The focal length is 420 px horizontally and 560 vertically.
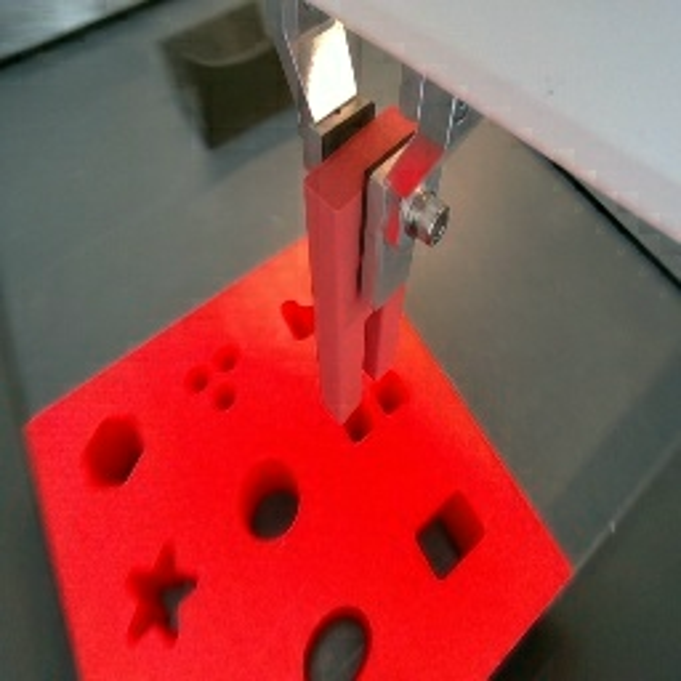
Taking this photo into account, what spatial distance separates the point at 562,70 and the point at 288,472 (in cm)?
21.6

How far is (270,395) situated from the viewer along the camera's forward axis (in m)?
0.261

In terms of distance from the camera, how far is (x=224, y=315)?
0.283 m

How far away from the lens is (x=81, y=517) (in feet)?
0.753

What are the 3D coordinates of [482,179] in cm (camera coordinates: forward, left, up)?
(40.9, -14.8, 12.1)

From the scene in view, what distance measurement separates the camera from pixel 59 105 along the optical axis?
44.7 centimetres

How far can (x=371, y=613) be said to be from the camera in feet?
0.697

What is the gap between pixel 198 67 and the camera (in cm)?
36.7

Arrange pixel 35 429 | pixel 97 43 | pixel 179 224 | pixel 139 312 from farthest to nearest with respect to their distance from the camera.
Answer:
pixel 97 43 → pixel 179 224 → pixel 139 312 → pixel 35 429

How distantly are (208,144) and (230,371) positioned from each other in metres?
0.226

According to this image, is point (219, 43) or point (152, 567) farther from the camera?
point (219, 43)

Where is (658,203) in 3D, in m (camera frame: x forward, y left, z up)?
(0.061, -0.048, 0.016)

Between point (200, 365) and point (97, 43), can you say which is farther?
point (97, 43)

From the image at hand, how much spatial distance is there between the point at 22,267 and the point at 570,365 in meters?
0.465

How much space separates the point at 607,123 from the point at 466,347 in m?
0.281

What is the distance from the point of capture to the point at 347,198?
11.5 centimetres

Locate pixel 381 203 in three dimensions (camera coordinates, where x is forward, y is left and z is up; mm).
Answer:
(112, -13, 28)

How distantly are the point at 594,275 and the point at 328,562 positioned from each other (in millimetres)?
303

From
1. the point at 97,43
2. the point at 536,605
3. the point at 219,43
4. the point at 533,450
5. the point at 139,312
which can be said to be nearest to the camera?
the point at 536,605

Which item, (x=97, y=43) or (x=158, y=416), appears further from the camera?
(x=97, y=43)

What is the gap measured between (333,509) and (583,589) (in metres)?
0.162

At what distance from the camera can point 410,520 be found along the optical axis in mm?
231

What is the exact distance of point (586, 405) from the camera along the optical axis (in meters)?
0.314
